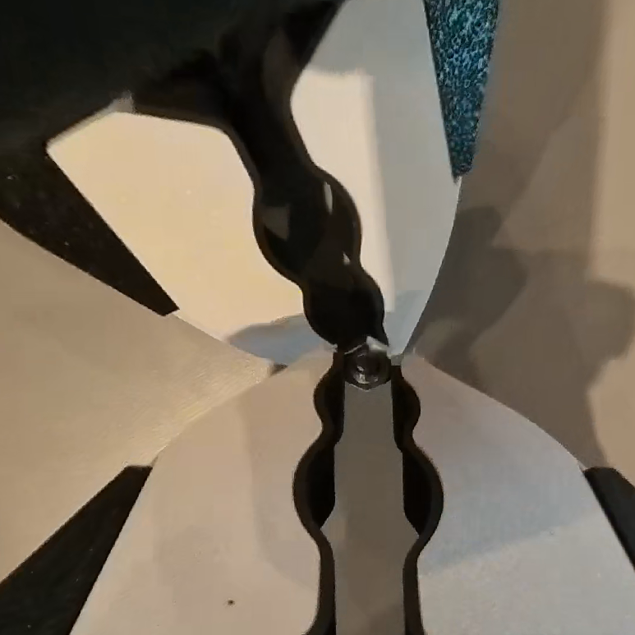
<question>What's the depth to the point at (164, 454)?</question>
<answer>From the lens, the point at (164, 454) is about 9.8cm away.</answer>
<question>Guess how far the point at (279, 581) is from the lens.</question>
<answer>In camera coordinates, the point at (279, 581) has a depth of 7.3cm.</answer>
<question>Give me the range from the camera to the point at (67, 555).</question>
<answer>The range from the camera to the point at (67, 555) is 7.9cm.</answer>
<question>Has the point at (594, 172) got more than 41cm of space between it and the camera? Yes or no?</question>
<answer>no</answer>
